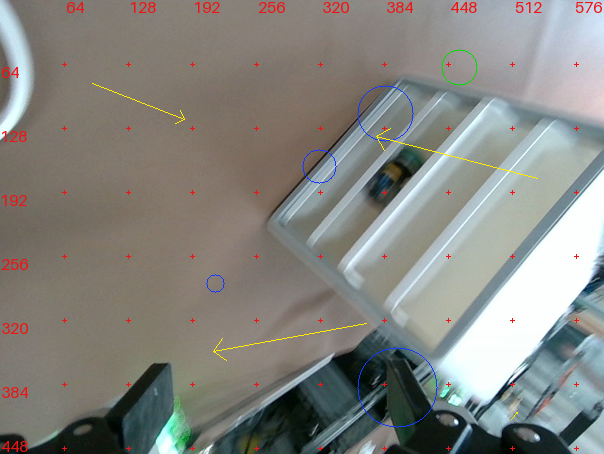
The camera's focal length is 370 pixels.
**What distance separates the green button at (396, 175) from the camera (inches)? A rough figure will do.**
around 17 inches

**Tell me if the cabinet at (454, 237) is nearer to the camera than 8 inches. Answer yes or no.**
no

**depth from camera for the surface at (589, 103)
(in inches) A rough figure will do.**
around 37 inches

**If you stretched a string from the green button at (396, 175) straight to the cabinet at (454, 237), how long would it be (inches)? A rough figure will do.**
around 5 inches

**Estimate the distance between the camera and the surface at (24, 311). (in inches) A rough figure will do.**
around 15 inches

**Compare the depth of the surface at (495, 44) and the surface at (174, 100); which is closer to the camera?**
the surface at (174, 100)

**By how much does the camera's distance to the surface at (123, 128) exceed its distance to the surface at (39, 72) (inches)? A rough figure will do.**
around 2 inches

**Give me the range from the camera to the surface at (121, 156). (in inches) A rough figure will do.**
around 14 inches

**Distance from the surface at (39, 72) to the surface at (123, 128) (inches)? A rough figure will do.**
around 3 inches

